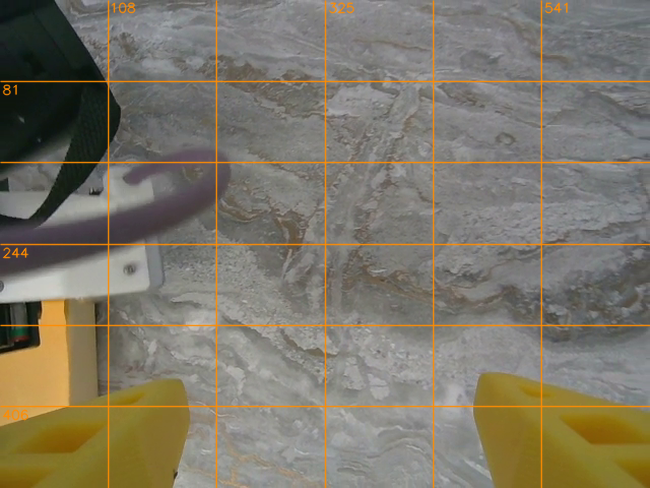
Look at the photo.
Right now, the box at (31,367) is 23.0 cm from the gripper tips.
